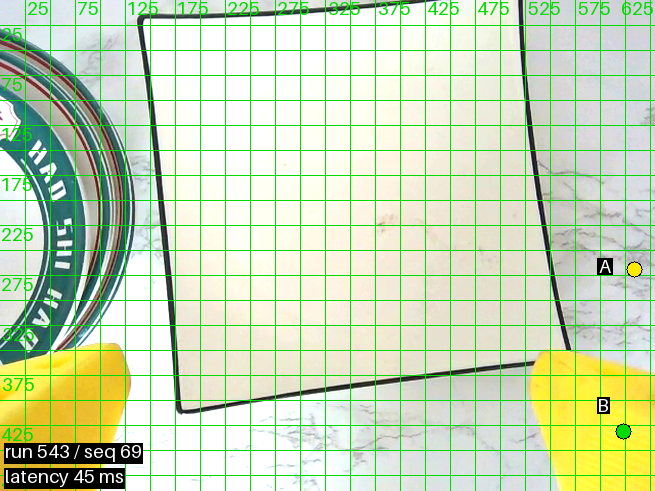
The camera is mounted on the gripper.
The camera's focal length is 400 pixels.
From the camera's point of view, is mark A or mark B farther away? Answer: mark A
